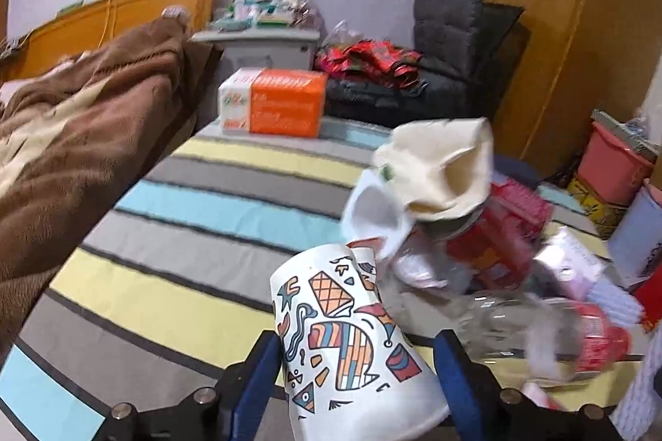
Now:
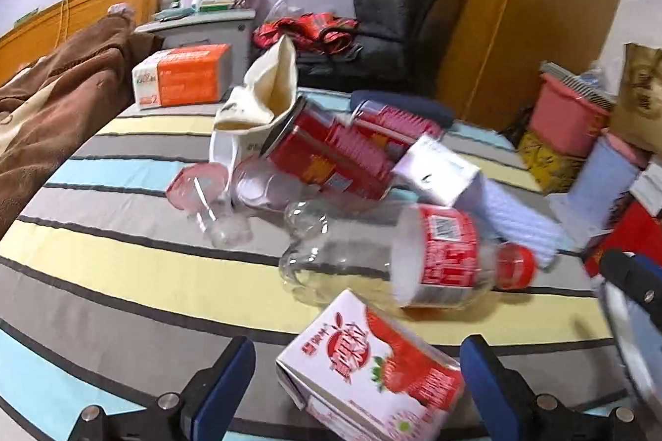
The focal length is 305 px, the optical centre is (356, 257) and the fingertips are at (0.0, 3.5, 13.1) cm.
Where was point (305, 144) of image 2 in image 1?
[484, 237]
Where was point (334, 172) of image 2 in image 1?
[498, 262]
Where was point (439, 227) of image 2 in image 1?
[593, 327]
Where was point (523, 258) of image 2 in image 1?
[622, 339]
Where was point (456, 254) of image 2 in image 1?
[600, 347]
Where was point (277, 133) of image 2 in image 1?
[462, 223]
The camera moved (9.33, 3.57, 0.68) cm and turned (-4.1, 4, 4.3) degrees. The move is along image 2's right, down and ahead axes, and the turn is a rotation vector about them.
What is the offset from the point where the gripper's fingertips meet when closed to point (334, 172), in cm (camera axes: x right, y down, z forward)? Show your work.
Same point in image 1: (498, 262)
Lens distortion: too large to triangulate
Depth ≈ 18.3 cm
Right of the camera = (x − centre x) × depth / focal length = (334 − 356) × 18.3 / 305 = -1.3 cm
Down from the camera = (y − centre y) × depth / focal length = (172 − 257) × 18.3 / 305 = -5.1 cm
From the fingertips = (right, down, depth) − fingertips = (-1.3, -5.1, 18.3) − (0.0, 3.5, 13.1) = (-1.3, -8.6, 5.2) cm
Between the fingers? no
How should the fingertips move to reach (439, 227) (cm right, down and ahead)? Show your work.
Same point in image 1: (593, 327)
Lens distortion: too large to triangulate
Depth ≈ 14.6 cm
Right of the camera = (x − centre x) × depth / focal length = (439 − 356) × 14.6 / 305 = 4.0 cm
Down from the camera = (y − centre y) × depth / focal length = (227 − 257) × 14.6 / 305 = -1.4 cm
From the fingertips = (right, down, depth) − fingertips = (4.0, -1.4, 14.6) − (0.0, 3.5, 13.1) = (4.0, -4.9, 1.5) cm
Between the fingers? no
